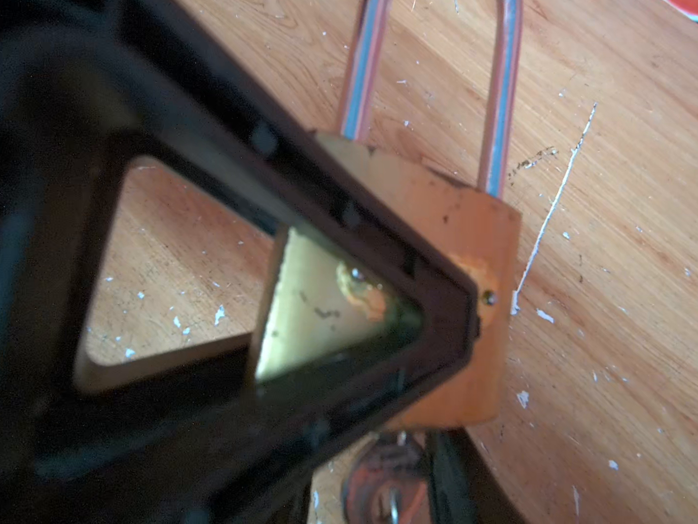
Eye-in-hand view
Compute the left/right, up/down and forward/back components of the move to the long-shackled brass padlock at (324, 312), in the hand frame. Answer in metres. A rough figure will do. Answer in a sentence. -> Measured from the fingertips in the gripper frame, the long-shackled brass padlock at (324, 312) lies 0.01 meters left, 0.05 meters up and 0.02 meters back.
